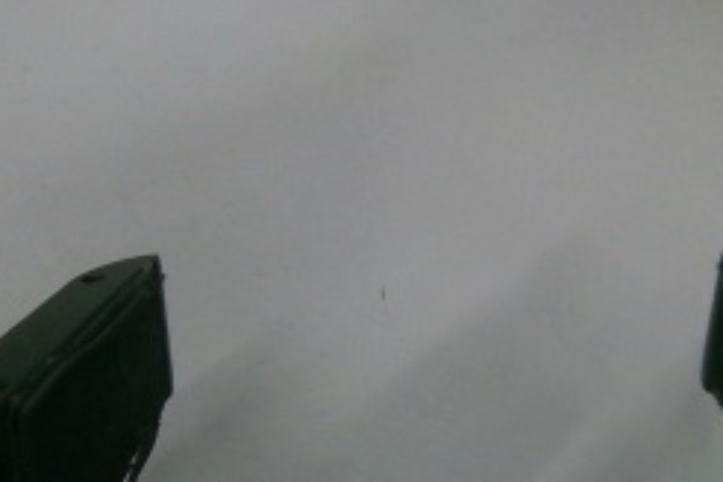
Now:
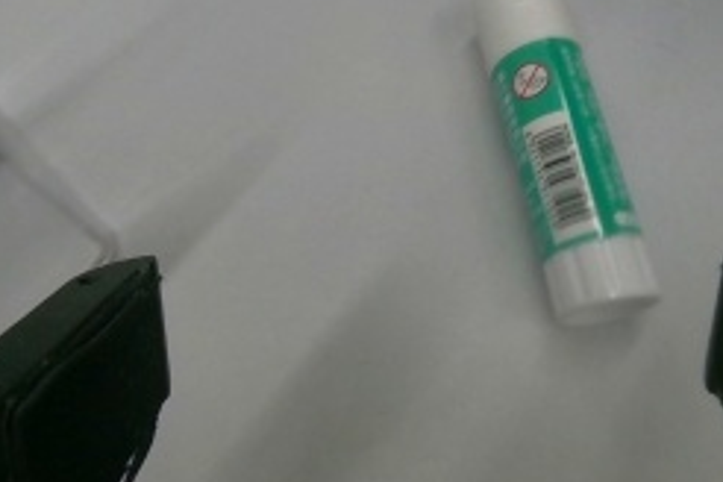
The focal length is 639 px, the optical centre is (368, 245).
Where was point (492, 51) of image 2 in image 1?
out of view
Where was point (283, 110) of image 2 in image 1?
out of view
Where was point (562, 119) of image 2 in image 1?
out of view
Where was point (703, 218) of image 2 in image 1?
out of view
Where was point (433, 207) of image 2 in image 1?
out of view
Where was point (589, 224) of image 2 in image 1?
out of view
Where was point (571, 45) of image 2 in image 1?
out of view
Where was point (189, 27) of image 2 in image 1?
out of view
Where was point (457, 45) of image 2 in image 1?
out of view
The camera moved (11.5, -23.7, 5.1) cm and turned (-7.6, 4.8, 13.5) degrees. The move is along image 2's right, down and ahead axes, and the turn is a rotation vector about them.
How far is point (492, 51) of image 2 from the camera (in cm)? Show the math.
Same point in image 1: out of view, so can't triangulate
Estimated depth ≈ 17.4 cm
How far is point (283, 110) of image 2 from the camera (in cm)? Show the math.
Same point in image 1: out of view, so can't triangulate
Estimated depth ≈ 18.7 cm
